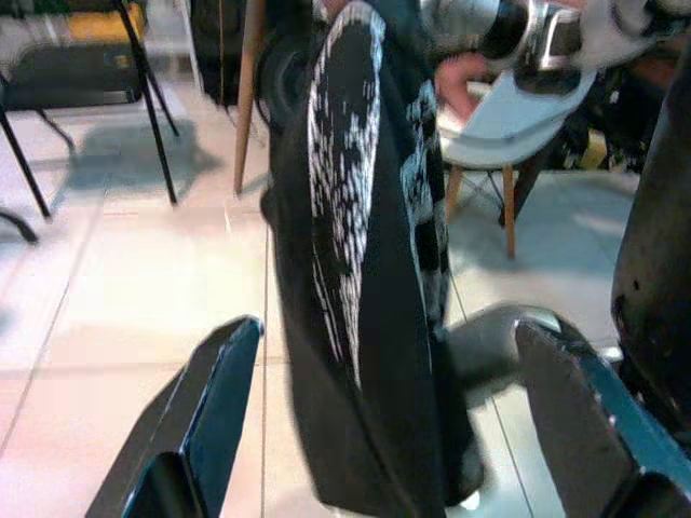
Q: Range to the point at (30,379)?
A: 1070 millimeters
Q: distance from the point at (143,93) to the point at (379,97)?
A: 1308 millimeters
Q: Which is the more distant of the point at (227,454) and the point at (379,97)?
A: The point at (379,97)
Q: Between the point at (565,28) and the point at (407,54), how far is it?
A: 211 millimeters
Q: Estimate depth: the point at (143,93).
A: 1287 millimeters
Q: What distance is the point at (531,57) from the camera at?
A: 390 millimeters
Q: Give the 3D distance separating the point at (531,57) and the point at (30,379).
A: 1259 millimeters
